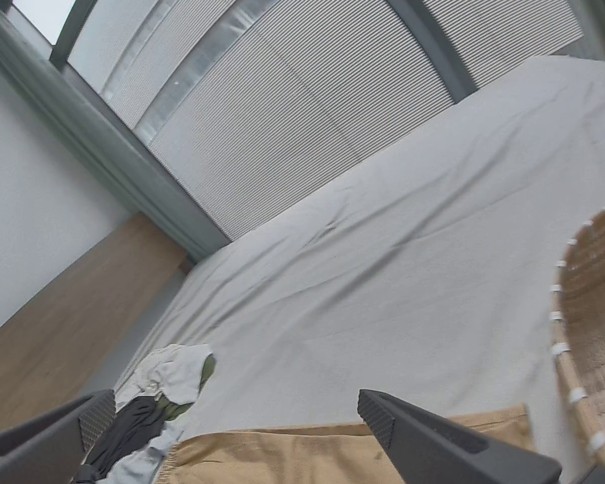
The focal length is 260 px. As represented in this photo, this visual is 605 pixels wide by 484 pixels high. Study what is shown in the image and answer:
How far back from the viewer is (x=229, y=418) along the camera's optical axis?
369mm

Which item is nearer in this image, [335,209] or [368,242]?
[368,242]

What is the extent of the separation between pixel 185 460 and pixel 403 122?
1324 mm

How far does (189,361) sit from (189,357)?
0.63 inches

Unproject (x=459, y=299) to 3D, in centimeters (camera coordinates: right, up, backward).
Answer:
(20.7, -6.9, -32.2)

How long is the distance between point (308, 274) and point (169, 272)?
39.40 inches

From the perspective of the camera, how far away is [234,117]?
1165 millimetres

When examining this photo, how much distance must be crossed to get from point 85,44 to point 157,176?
972mm

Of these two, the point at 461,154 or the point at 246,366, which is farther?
the point at 461,154

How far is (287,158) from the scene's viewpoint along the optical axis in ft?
4.058

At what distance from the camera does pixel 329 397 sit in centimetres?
31.5

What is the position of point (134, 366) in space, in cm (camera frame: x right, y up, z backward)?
(-62.1, -47.3, -77.9)

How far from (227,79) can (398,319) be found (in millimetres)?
1212

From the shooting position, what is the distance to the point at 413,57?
3.180ft

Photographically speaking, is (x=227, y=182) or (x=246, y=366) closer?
(x=246, y=366)

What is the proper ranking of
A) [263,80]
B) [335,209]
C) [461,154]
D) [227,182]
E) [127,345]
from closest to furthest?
[461,154] < [335,209] < [127,345] < [263,80] < [227,182]

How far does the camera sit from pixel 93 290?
88.8cm

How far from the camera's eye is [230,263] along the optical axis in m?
1.057

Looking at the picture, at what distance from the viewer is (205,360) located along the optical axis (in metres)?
0.530

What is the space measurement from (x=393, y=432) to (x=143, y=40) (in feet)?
5.344

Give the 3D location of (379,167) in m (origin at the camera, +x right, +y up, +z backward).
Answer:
(0.263, 0.248, -0.878)

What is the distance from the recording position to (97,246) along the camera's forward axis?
100.2cm

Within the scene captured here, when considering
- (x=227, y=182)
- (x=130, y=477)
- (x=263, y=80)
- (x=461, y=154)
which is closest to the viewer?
(x=130, y=477)
